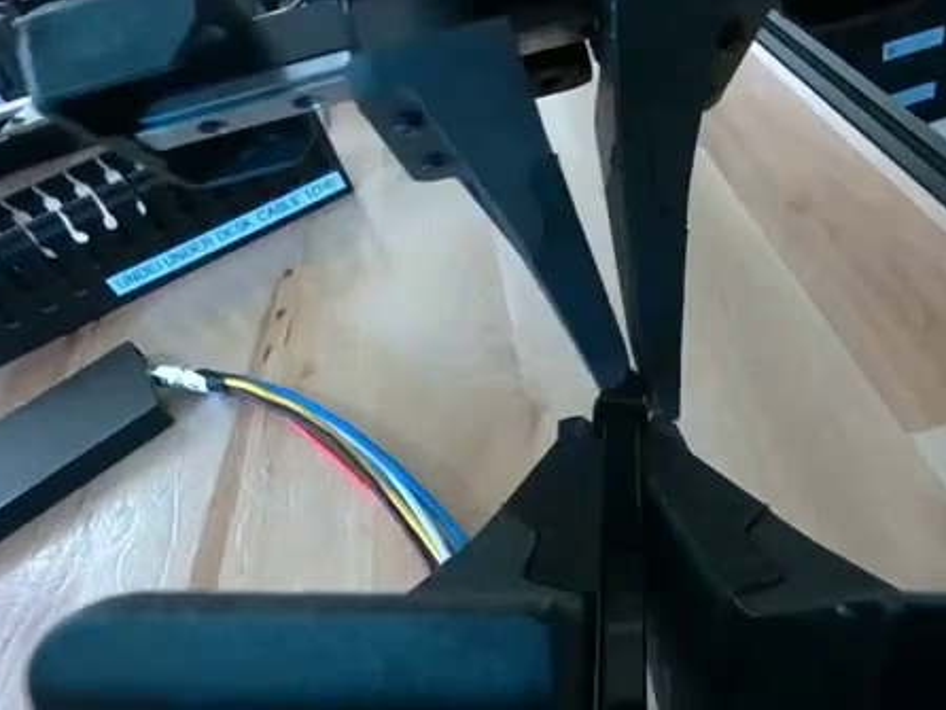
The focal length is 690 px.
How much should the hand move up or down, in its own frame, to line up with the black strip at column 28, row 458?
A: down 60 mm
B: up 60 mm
A
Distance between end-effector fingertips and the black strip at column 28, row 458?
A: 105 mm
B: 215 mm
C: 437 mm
B
